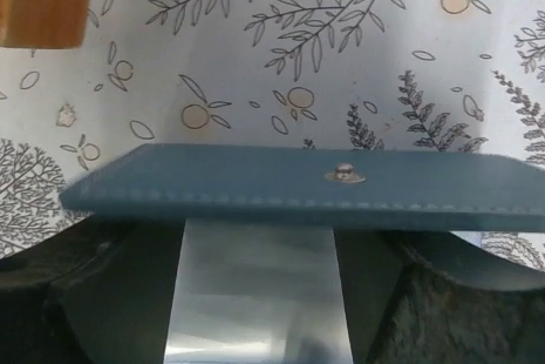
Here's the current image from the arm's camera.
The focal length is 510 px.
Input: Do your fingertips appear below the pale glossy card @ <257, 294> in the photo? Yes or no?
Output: No
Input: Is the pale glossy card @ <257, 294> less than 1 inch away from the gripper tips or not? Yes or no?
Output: No
